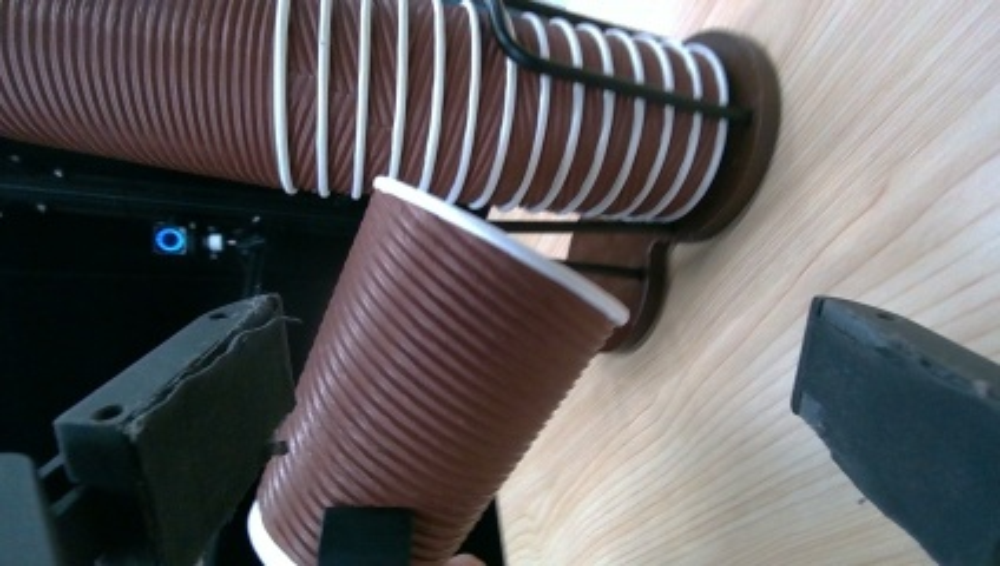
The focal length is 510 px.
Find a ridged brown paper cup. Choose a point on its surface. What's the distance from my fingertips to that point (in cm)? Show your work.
Where the fingertips would meet: pixel (539, 312), depth ≈ 11.2 cm
Ridged brown paper cup: pixel (468, 326), depth ≈ 12.6 cm
Forward = object depth - fingertip depth = 12.6 - 11.2 = 1.4 cm
Right of the fingertips ≈ -1.6 cm
Down from the fingertips ≈ 0.4 cm
Distance = √(forward² + right² + down²) = √(1.4² + (-1.6)² + 0.4²) = 2.2 cm
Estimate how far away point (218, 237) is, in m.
1.339
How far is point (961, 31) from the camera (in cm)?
16.0
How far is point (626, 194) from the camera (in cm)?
23.5
